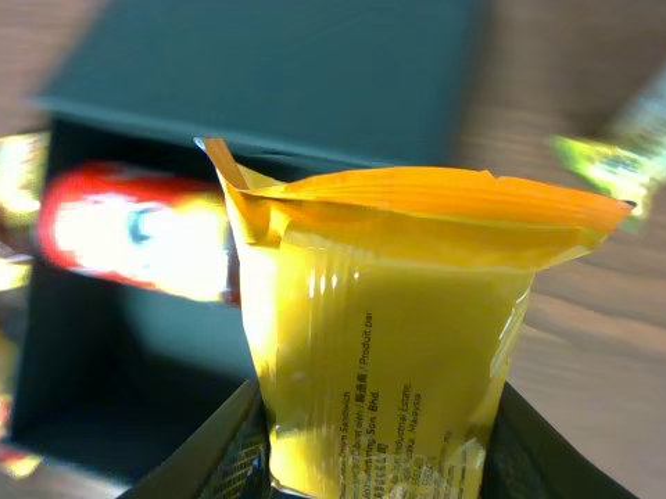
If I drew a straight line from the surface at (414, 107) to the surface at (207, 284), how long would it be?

130mm

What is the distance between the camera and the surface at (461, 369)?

71mm

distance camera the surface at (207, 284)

227mm

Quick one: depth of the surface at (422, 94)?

196mm

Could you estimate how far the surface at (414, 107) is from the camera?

195mm

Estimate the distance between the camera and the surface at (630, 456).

245mm

